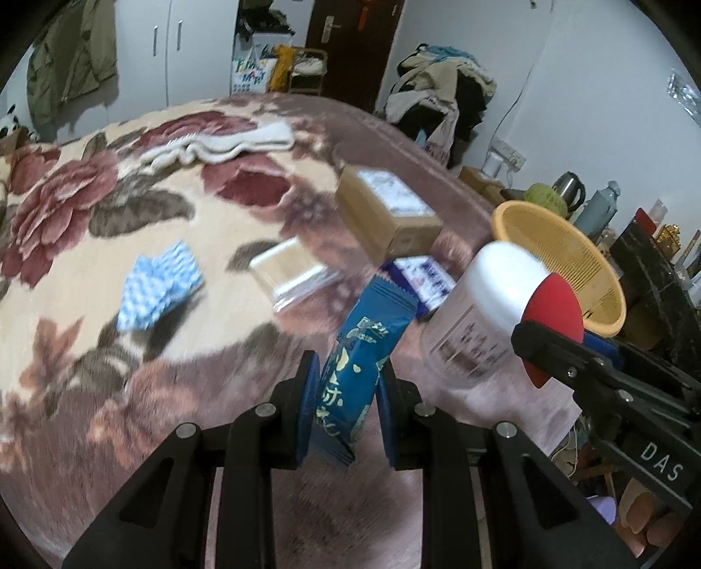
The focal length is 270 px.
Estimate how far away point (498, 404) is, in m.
0.26
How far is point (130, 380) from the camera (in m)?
0.21
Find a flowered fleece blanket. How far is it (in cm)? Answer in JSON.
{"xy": [210, 350], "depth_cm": 25.8}
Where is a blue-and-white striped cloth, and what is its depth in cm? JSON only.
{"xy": [159, 283], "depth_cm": 24.2}
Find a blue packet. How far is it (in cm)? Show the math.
Location: (385, 309)
Edge pixels: (328, 357), (378, 378)
Size in the image = √((378 − 328)² + (378 − 357)²) = 54 px
True size ≈ 2.0 cm
Distance from the camera = focal length × true size ÷ size in the image = 270 × 2.0 ÷ 54 = 10.0 cm
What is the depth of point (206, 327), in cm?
27.2
